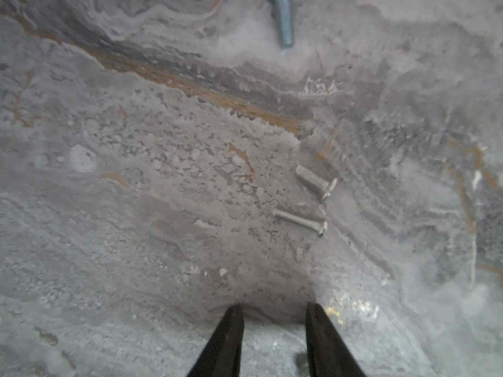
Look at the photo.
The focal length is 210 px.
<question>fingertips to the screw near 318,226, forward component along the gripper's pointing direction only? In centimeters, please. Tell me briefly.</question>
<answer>The screw near 318,226: 1.0 cm.</answer>
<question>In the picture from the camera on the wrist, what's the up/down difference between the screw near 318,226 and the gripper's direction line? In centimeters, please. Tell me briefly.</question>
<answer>Jog 3.6 cm up.</answer>
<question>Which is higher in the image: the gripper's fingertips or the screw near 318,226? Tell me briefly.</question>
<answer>In the image, the screw near 318,226 appears higher than the gripper's fingertips.</answer>
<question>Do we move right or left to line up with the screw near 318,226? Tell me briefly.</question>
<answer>Confirmed: right.</answer>
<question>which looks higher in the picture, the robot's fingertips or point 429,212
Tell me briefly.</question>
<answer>In the picture, point 429,212 appears higher than the robot's fingertips.</answer>
